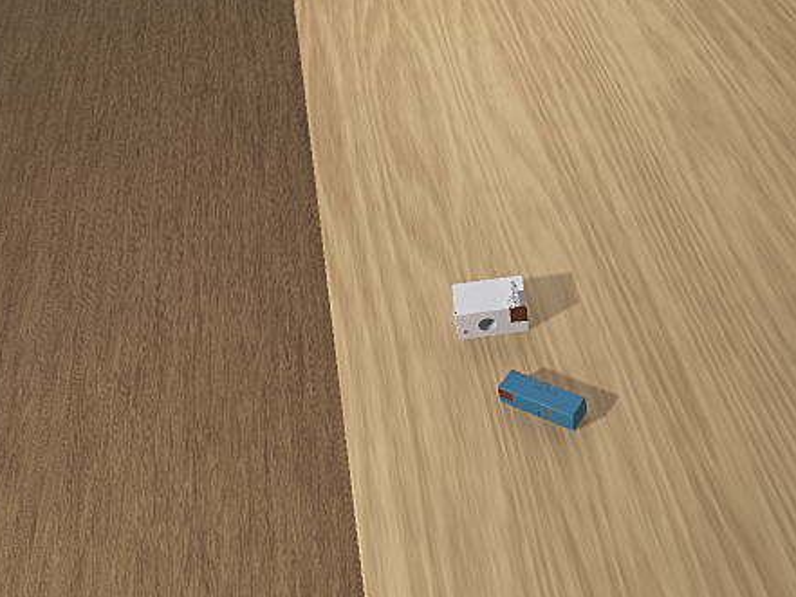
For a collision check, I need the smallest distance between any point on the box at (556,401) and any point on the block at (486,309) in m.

0.063 m

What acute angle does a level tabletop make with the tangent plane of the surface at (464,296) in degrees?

0°

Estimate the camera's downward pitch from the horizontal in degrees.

44°

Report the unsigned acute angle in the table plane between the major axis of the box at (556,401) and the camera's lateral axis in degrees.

35°

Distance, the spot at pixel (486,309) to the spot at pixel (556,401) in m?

0.122 m

